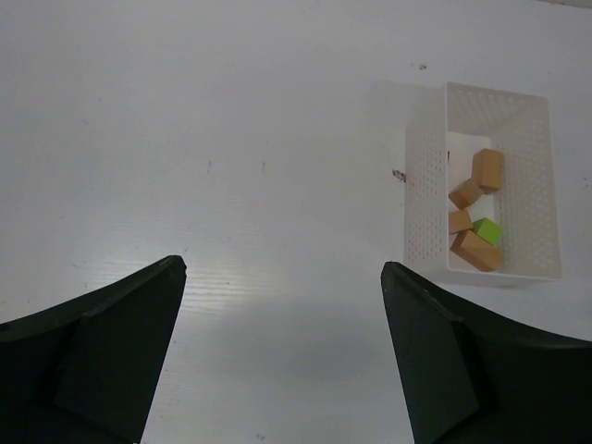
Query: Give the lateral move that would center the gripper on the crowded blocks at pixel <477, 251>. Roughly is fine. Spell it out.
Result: Two hundred fifteen millimetres to the right
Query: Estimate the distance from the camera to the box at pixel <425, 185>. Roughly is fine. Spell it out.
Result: Four hundred two millimetres
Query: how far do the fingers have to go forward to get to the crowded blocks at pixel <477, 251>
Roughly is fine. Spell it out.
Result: One hundred sixty-three millimetres
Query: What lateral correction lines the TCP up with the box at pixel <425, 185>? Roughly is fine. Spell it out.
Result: One hundred forty-eight millimetres to the right
